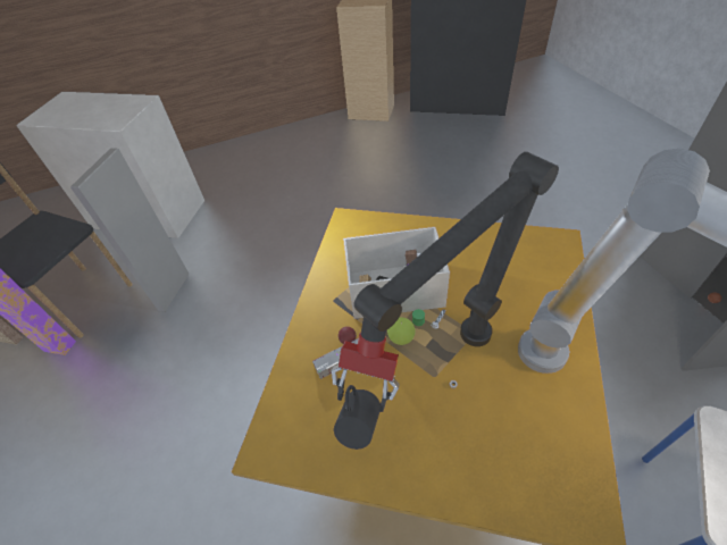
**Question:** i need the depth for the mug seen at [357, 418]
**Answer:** 0.98 m

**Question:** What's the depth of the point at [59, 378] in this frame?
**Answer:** 2.20 m

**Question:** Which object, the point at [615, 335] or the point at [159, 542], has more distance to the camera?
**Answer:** the point at [615, 335]

